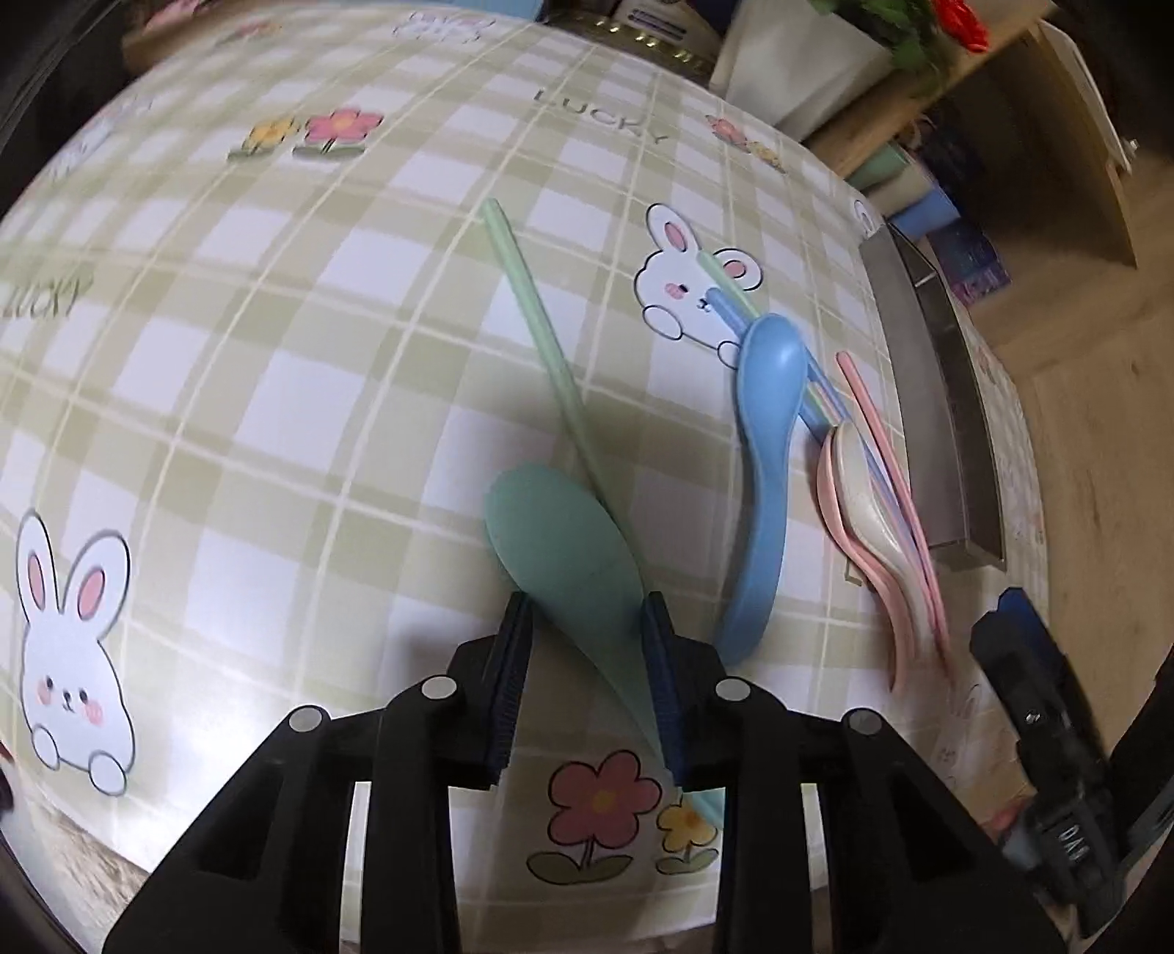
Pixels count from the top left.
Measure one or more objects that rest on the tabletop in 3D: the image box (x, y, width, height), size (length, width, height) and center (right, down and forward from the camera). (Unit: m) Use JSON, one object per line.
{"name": "blue spoon", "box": [714, 313, 93, 353], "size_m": [0.145, 0.033, 0.020], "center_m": [0.070, -0.001, 0.168]}

